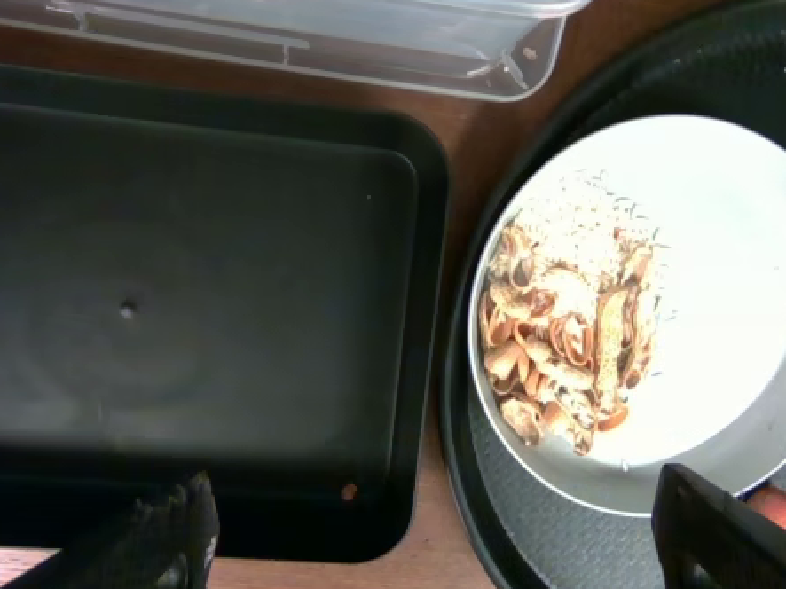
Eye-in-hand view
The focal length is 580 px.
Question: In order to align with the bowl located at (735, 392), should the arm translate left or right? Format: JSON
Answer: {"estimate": "right"}

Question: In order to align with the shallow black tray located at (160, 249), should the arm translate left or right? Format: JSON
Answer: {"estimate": "left"}

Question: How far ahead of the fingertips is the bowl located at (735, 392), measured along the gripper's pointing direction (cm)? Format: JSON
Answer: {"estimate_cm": 16.7}

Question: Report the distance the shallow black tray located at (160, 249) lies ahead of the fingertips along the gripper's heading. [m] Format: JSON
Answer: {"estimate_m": 0.167}

